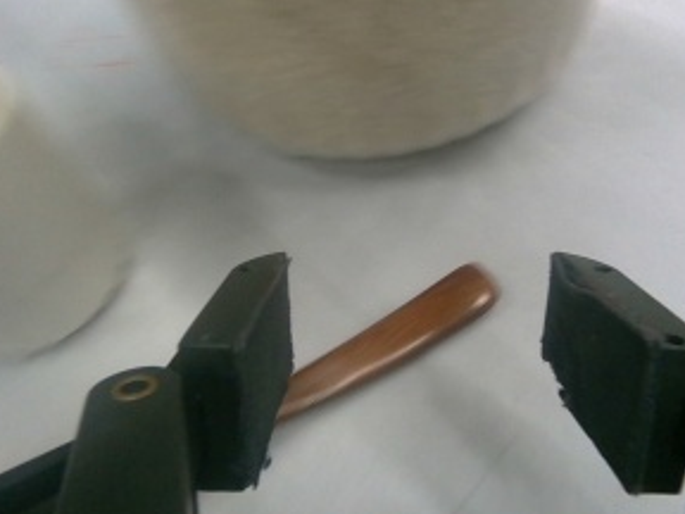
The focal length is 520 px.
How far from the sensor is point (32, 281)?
0.487 feet

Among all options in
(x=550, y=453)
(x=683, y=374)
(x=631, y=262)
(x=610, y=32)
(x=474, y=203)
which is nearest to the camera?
(x=683, y=374)

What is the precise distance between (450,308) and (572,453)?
0.050m

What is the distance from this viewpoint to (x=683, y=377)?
65mm

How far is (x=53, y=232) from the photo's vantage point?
0.148 metres

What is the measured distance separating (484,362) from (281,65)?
0.101 m

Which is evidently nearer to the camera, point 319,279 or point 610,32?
point 319,279

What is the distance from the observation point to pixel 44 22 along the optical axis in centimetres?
29.4

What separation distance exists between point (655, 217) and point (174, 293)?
0.530 feet

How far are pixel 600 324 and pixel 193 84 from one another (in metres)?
0.152

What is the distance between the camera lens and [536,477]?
0.128 meters

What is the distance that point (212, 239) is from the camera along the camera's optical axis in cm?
18.9

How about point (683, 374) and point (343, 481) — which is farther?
point (343, 481)

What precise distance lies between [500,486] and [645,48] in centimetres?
18.5

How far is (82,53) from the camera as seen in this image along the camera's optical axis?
0.271 m

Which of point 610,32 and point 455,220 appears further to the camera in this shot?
point 610,32

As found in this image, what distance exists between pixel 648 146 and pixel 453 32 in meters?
0.094

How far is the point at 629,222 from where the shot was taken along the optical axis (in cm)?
16.3

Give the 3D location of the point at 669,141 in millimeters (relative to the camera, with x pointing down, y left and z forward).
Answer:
(-41, -117, 178)

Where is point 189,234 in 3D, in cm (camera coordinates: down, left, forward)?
(-0.8, 5.5, 19.2)

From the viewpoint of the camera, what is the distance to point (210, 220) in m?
0.194

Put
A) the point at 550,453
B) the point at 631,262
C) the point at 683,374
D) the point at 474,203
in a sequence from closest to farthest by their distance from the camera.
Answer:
1. the point at 683,374
2. the point at 550,453
3. the point at 631,262
4. the point at 474,203

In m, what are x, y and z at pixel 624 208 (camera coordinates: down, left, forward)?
(-0.016, -0.094, 0.166)
